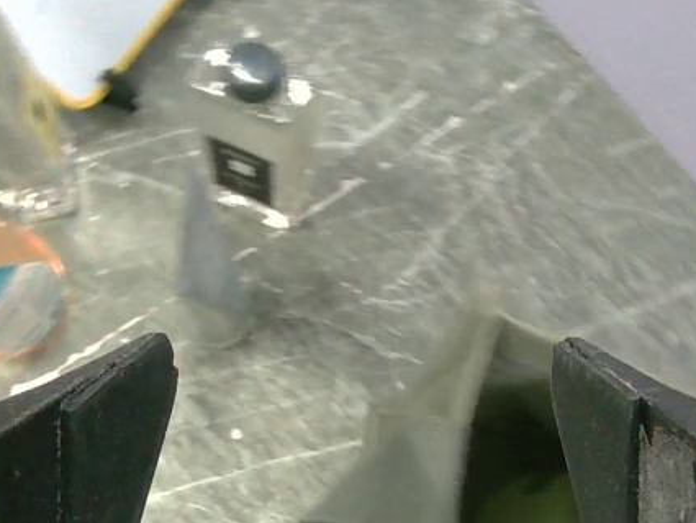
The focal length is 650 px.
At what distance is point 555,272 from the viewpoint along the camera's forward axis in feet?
1.832

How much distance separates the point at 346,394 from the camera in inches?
19.87

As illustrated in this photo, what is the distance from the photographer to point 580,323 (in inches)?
21.47

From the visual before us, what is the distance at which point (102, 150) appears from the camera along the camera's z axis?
0.555 meters

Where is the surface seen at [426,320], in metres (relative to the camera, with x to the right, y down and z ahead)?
(0.065, 0.049, 0.532)

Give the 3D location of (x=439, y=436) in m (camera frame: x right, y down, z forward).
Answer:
(0.030, 0.058, 0.210)

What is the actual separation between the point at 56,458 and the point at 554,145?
0.575 meters

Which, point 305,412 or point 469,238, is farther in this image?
point 469,238

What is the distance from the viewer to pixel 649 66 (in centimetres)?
58.3

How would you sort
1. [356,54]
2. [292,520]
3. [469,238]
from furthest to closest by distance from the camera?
[356,54]
[469,238]
[292,520]

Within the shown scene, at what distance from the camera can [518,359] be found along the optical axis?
0.250 m

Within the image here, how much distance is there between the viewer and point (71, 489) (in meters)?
0.103

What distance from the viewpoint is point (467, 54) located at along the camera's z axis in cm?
62.7

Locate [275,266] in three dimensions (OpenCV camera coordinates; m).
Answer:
(-0.059, 0.004, 0.535)

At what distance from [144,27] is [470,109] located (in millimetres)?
299

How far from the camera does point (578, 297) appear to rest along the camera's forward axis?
552mm

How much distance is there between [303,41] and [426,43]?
119mm

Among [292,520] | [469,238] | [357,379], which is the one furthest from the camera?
[469,238]

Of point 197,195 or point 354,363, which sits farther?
point 354,363

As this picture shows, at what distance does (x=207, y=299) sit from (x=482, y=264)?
0.890 ft

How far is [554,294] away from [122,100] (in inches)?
15.77

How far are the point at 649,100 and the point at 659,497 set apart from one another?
1.986 ft
